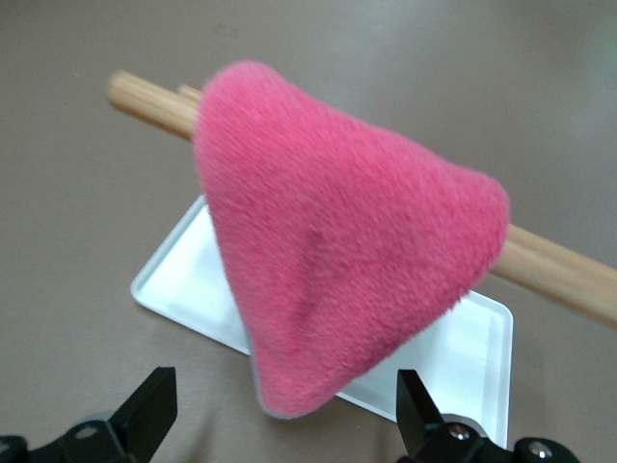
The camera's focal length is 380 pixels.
toward the white tray at (x=459, y=356), the camera-relative depth direction for the stick at (x=541, y=265): farther
The stick at (x=541, y=265) is the target; the vertical direction the white tray at (x=459, y=356) needs to travel in the image is up.
The gripper backs away from the white tray at (x=459, y=356) by moving to the left.
The sideways direction that takes the gripper toward the stick at (x=541, y=265) is right.
